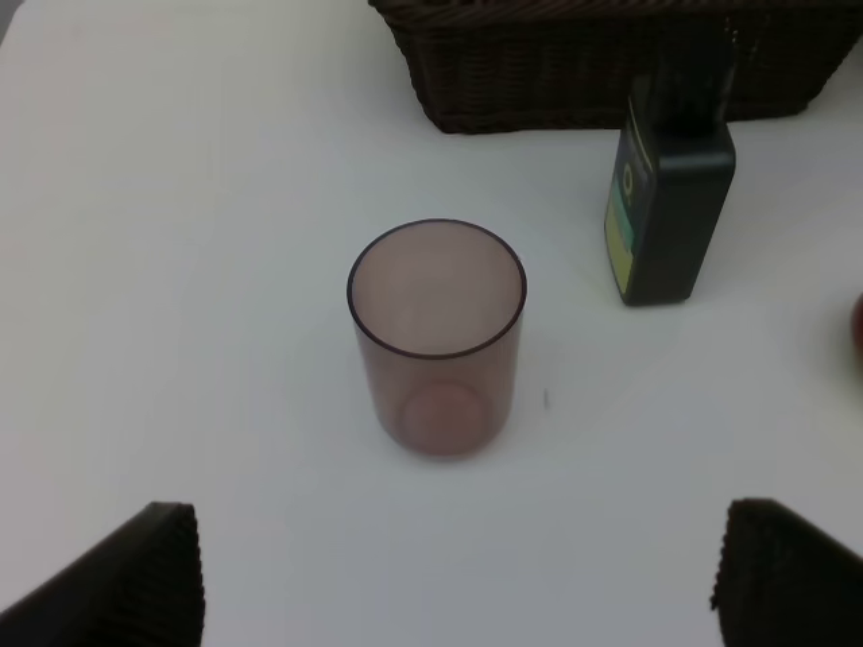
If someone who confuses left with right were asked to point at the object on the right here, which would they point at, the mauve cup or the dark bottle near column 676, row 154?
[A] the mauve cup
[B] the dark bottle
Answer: [A]
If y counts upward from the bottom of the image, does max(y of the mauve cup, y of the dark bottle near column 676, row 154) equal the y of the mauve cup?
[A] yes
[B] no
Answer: [B]
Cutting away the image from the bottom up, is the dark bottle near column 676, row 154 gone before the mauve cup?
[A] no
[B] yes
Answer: [A]
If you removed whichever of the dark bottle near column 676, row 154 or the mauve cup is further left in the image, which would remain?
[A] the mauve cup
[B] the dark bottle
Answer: [B]
